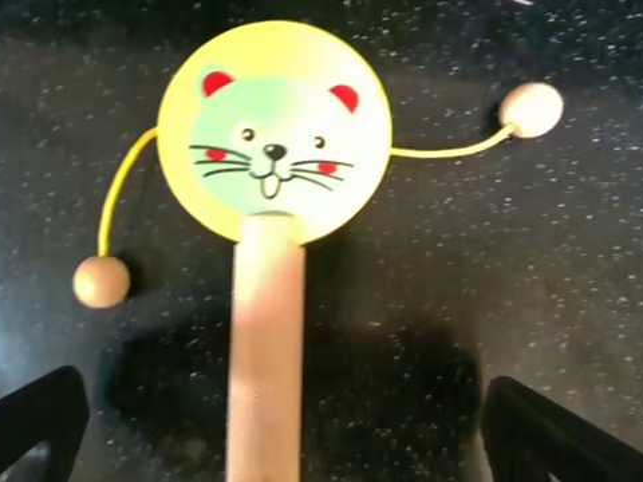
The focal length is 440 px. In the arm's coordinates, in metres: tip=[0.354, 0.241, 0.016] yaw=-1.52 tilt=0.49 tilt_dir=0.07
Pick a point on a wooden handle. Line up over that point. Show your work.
Wooden handle: at (264, 409)
Where the gripper would land: (285, 379)
Offset right in the image ≈ -0.004 m
Offset up in the image ≈ -0.003 m
Image right, in the arm's axes = (cos(yaw), sin(yaw)) = (cos(-1.52), sin(-1.52)) = (0.051, -0.999)
Image up, in the arm's axes = (-sin(yaw), cos(yaw)) = (0.999, 0.051)
Move = offset right × image right + offset up × image up = -0.004 × (0.051, -0.999) + (-0.003) × (0.999, 0.051) = (-0.003, 0.004) m
Target = tip + move = (0.354, 0.241) + (-0.003, 0.004) = (0.351, 0.245) m
Length of the move = √((-0.003)² + 0.004²) = 0.005 m
Lined up to begin with (within 0.02 m)? 0.005 < 0.02, so yes
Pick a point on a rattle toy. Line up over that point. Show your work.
Rattle toy: at (276, 149)
Where the gripper would land: (285, 379)
Offset right in the image ≈ -0.003 m
Offset up in the image ≈ 0.050 m
Image right, in the arm's axes = (cos(yaw), sin(yaw)) = (cos(-1.52), sin(-1.52)) = (0.051, -0.999)
Image up, in the arm's axes = (-sin(yaw), cos(yaw)) = (0.999, 0.051)
Move = offset right × image right + offset up × image up = -0.003 × (0.051, -0.999) + 0.050 × (0.999, 0.051) = (0.050, 0.006) m
Target = tip + move = (0.354, 0.241) + (0.050, 0.006) = (0.404, 0.247) m
Length of the move = √(0.050² + 0.006²) = 0.050 m
Lined up to begin with (within 0.02 m)? 0.050 ≥ 0.02, so no
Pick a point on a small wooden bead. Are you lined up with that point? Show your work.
Small wooden bead: at (532, 106)
Where the gripper would land: (285, 379)
Offset right in the image ≈ 0.051 m
Offset up in the image ≈ 0.061 m
Image right, in the arm's axes = (cos(yaw), sin(yaw)) = (cos(-1.52), sin(-1.52)) = (0.051, -0.999)
Image up, in the arm's axes = (-sin(yaw), cos(yaw)) = (0.999, 0.051)
Move = offset right × image right + offset up × image up = 0.051 × (0.051, -0.999) + 0.061 × (0.999, 0.051) = (0.064, -0.048) m
Target = tip + move = (0.354, 0.241) + (0.064, -0.048) = (0.418, 0.193) m
Length of the move = √(0.064² + (-0.048)²) = 0.080 m
Lined up (within 0.02 m)? 0.080 ≥ 0.02, so no
